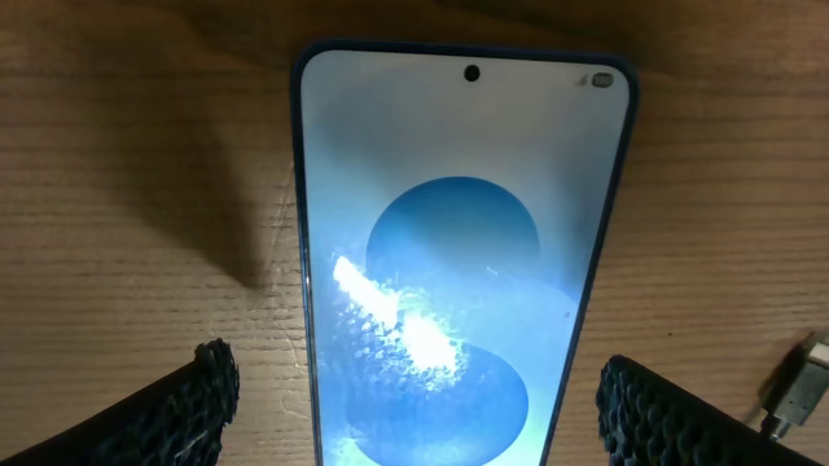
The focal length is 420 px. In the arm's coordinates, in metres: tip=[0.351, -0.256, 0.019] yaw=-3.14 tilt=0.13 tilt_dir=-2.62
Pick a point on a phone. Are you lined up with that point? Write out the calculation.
Phone: at (452, 259)
Spot straight below the gripper: (405, 329)
Gap right in the picture ≈ 0.011 m
Gap up in the picture ≈ 0.021 m
Picture right, in the arm's axes = (cos(yaw), sin(yaw)) = (cos(-3.14), sin(-3.14)) = (-1.000, -0.002)
Picture up, in the arm's axes = (-sin(yaw), cos(yaw)) = (0.002, -1.000)
Move = gap right × picture right + gap up × picture up = 0.011 × (-1.000, -0.002) + 0.021 × (0.002, -1.000) = (-0.011, -0.021) m
New position = tip + move = (0.351, -0.256) + (-0.011, -0.021) = (0.340, -0.277) m
Length of the move = √((-0.011)² + (-0.021)²) = 0.024 m
Lined up (within 0.02 m)? 0.024 ≥ 0.02, so no
